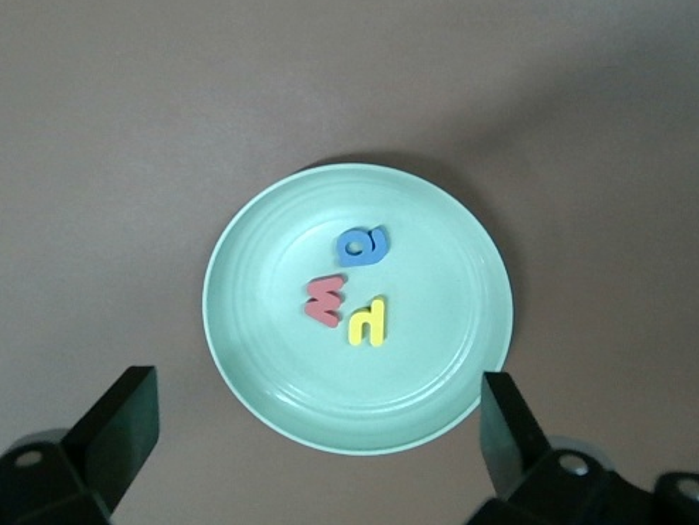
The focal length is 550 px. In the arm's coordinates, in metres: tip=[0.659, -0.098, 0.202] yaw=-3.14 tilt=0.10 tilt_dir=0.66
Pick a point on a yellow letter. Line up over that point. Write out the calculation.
Yellow letter: at (371, 316)
Going straight down, the gripper lands at: (364, 241)
Gap right in the picture ≈ 0.004 m
Gap up in the picture ≈ -0.052 m
Picture right, in the arm's axes = (cos(yaw), sin(yaw)) = (cos(-3.14), sin(-3.14)) = (-1.000, -0.002)
Picture up, in the arm's axes = (-sin(yaw), cos(yaw)) = (0.002, -1.000)
Move = gap right × picture right + gap up × picture up = 0.004 × (-1.000, -0.002) + (-0.052) × (0.002, -1.000) = (-0.004, 0.052) m
Target = tip + move = (0.659, -0.098) + (-0.004, 0.052) = (0.655, -0.046) m
Distance to move = √((-0.004)² + 0.052²) = 0.052 m
Lined up before the move (within 0.02 m)? 0.052 ≥ 0.02, so no
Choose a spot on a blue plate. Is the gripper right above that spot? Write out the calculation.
Blue plate: at (415, 273)
Going straight down, the gripper lands at: (364, 241)
Gap right in the picture ≈ 0.033 m
Gap up in the picture ≈ -0.023 m
Picture right, in the arm's axes = (cos(yaw), sin(yaw)) = (cos(-3.14), sin(-3.14)) = (-1.000, -0.002)
Picture up, in the arm's axes = (-sin(yaw), cos(yaw)) = (0.002, -1.000)
Move = gap right × picture right + gap up × picture up = 0.033 × (-1.000, -0.002) + (-0.023) × (0.002, -1.000) = (-0.033, 0.023) m
Target = tip + move = (0.659, -0.098) + (-0.033, 0.023) = (0.626, -0.075) m
Distance to move = √((-0.033)² + 0.023²) = 0.040 m
Lined up (within 0.02 m)? 0.040 ≥ 0.02, so no
